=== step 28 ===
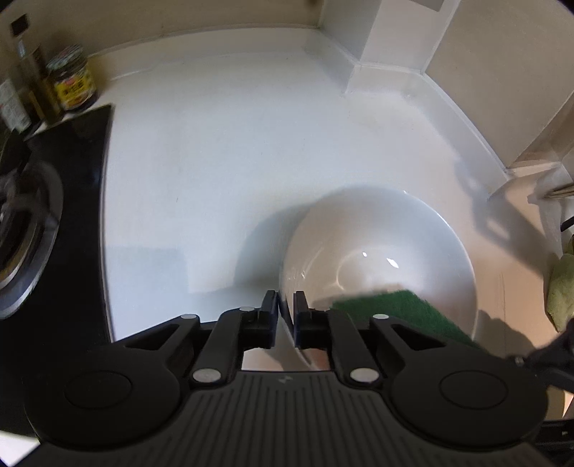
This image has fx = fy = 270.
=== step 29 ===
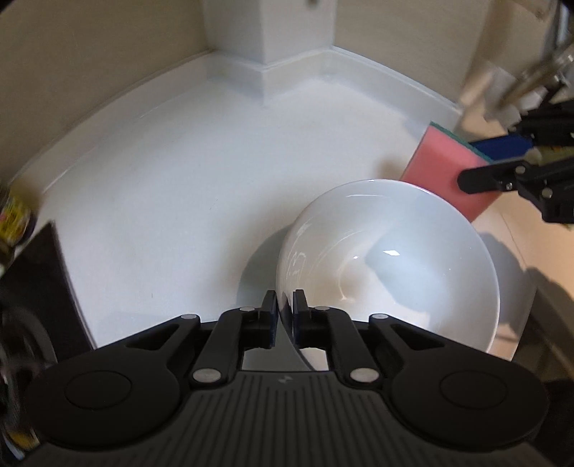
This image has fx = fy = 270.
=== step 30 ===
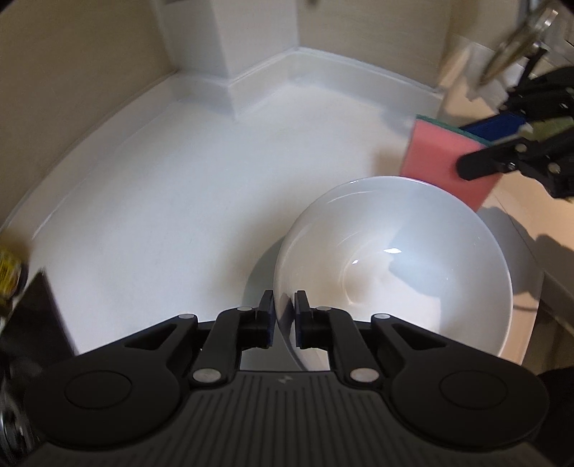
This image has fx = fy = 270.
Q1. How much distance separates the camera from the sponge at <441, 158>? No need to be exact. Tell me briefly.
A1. The depth of the sponge at <441, 158> is 6 inches.

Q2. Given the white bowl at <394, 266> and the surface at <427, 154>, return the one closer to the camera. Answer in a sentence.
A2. Looking at the white bowl at <394, 266> and the surface at <427, 154>, the camera sits closer to the surface at <427, 154>.

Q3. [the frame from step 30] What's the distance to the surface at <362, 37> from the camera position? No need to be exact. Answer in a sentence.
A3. The surface at <362, 37> has a depth from the camera of 11 inches.

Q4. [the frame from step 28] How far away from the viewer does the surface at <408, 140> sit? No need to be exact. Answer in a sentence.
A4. The camera is separated from the surface at <408, 140> by 14 inches.

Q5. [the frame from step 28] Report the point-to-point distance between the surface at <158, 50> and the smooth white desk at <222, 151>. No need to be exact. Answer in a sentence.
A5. distance from the surface at <158, 50> to the smooth white desk at <222, 151> is roughly 10 inches

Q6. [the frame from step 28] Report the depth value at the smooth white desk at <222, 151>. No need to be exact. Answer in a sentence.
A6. The camera is separated from the smooth white desk at <222, 151> by 11 inches.

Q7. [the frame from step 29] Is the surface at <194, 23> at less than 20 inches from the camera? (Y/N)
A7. Y

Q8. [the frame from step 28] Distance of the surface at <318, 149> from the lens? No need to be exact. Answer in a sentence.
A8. The photo places the surface at <318, 149> at a depth of 12 inches.

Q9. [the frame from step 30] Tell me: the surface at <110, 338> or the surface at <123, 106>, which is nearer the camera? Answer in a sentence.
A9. Checking the surface at <110, 338> against the surface at <123, 106>, the one with less depth is the surface at <110, 338>.

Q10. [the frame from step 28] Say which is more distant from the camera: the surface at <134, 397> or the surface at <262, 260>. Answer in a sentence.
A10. Between the surface at <134, 397> and the surface at <262, 260>, the more distant from the lens is the surface at <262, 260>.

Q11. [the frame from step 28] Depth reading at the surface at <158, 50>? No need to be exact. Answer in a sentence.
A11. As far as I can tell, the surface at <158, 50> is 13 inches from the camera.

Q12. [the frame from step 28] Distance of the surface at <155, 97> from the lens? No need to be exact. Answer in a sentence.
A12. The z-distance from the camera to the surface at <155, 97> is 12 inches.

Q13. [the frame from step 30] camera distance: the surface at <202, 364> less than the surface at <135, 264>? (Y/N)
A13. Y

